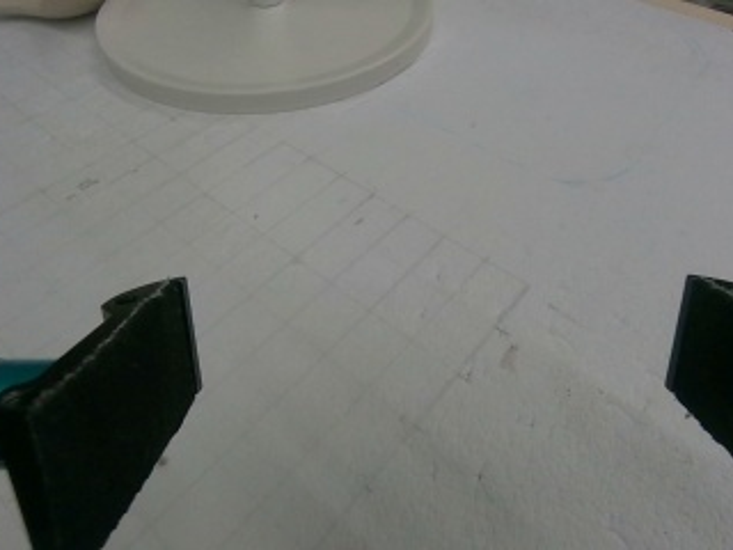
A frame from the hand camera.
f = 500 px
[request] Point column 493, row 163 — depth in inches? Tell me briefly.
[reply] Close to 9 inches.
[request] Estimate the camera's range to point column 202, row 367. In inches, please. Tell me briefly.
[reply] 7 inches, roughly.
[request] Tell me the distance between the camera and point column 195, row 482. In inches, please. Tell me briefly.
[reply] Maybe 6 inches.
